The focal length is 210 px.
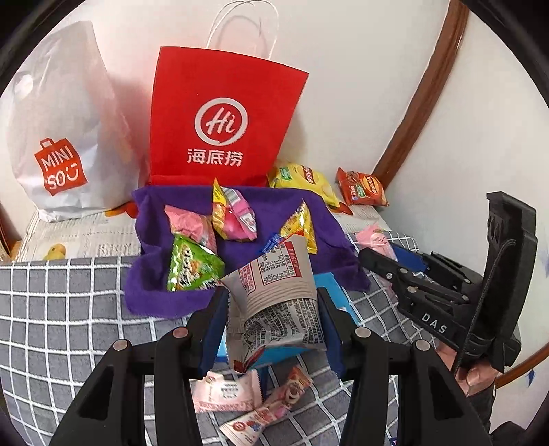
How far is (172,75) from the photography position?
0.653 ft

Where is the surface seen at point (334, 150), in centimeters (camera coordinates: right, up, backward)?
(17.6, 24.9, -54.1)

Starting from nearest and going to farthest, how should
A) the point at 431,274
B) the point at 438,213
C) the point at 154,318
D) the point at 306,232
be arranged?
the point at 431,274 → the point at 154,318 → the point at 306,232 → the point at 438,213

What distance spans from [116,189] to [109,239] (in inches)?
3.36

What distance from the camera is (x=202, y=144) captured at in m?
0.306

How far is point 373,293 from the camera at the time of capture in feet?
1.139

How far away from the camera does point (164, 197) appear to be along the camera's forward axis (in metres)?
0.319

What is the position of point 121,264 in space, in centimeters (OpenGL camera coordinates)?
(-20.3, -3.5, -23.2)

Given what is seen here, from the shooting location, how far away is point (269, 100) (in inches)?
10.92

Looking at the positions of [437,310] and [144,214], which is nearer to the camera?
[437,310]

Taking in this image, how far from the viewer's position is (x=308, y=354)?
0.243 meters

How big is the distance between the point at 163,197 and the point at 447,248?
733mm

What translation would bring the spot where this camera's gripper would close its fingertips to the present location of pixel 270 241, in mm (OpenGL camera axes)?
(-1, 30, -198)

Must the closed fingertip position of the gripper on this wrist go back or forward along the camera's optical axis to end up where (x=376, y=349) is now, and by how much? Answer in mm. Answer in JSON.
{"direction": "back", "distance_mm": 70}

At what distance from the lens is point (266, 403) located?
0.179 meters

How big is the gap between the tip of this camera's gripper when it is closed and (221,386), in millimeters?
128

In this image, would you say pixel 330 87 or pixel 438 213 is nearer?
pixel 330 87

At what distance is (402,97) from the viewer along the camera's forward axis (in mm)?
446

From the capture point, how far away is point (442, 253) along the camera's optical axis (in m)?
0.486

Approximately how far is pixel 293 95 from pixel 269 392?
41.3cm

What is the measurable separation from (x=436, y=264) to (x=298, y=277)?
16.0 centimetres

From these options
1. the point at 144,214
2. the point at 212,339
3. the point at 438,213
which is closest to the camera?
the point at 212,339

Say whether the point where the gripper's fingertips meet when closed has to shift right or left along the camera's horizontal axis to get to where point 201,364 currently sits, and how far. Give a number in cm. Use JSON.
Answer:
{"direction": "left", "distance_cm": 2.4}

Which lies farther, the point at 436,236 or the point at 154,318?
the point at 436,236

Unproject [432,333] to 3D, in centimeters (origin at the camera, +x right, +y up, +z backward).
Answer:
(10.9, -6.4, -10.1)

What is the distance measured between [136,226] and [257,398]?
265 millimetres

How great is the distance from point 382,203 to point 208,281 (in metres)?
0.598
